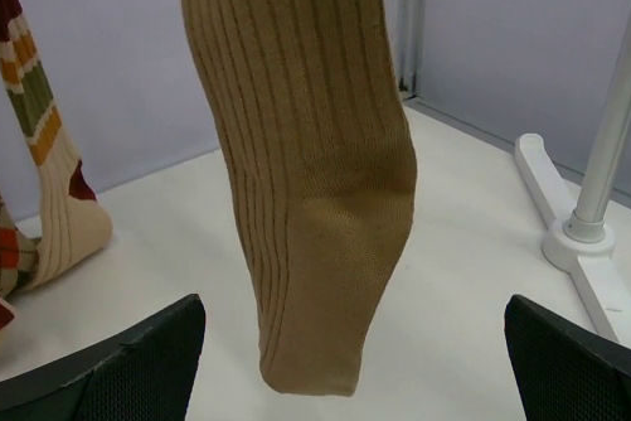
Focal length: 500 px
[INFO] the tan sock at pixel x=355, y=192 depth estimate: 15.7 centimeters
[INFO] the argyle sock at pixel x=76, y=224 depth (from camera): 42.2 centimeters
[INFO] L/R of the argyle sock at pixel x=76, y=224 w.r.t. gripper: left
